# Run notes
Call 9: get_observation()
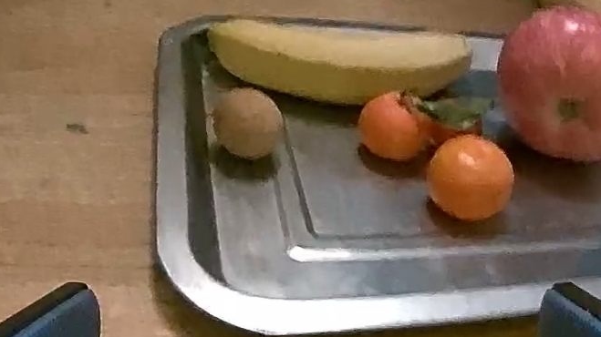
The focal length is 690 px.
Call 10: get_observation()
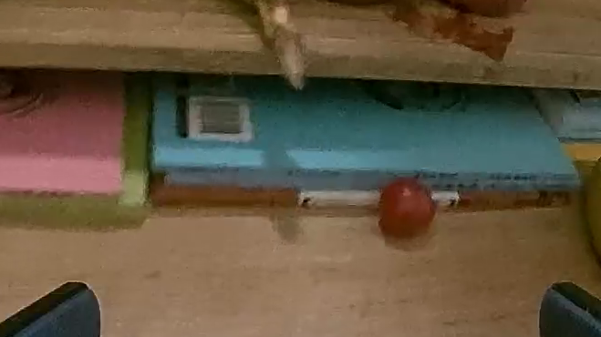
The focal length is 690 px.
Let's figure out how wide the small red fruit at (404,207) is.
around 2.6cm
